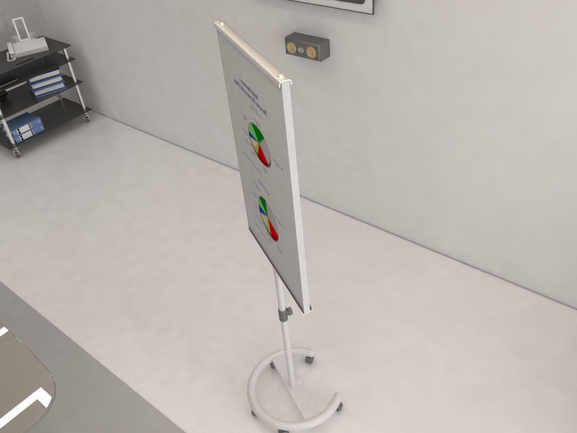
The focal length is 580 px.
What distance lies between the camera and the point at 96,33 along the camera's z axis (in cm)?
559

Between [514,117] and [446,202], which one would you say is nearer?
[514,117]

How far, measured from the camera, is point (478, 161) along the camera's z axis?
11.7 ft

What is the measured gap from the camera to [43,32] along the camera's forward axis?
6.14 m

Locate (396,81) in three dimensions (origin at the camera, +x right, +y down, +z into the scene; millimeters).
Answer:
(678, -850, 3628)

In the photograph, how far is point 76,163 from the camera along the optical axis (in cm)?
560

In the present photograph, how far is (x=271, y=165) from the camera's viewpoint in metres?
2.19

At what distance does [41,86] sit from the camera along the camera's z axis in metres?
5.82

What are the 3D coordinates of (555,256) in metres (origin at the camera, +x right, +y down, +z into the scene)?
(1.64, 0.24, 3.56)

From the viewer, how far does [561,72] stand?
295cm

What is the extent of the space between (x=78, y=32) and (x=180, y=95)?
148cm

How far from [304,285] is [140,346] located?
1.80 m

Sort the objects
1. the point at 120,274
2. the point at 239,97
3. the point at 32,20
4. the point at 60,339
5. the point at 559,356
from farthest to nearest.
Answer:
the point at 32,20 → the point at 120,274 → the point at 60,339 → the point at 559,356 → the point at 239,97

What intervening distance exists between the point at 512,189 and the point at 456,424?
1.41 metres

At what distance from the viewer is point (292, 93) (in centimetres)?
428

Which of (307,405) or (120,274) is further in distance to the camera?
(120,274)

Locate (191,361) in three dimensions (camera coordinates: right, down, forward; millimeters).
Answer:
(-607, 903, 3587)

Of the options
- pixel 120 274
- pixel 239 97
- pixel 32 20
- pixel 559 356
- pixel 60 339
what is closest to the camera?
pixel 239 97

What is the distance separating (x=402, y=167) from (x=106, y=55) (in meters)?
3.36

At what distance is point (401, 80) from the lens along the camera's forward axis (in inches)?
142

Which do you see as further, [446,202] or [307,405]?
[446,202]

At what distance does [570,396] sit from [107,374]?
269cm

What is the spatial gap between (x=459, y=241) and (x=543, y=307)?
67 centimetres
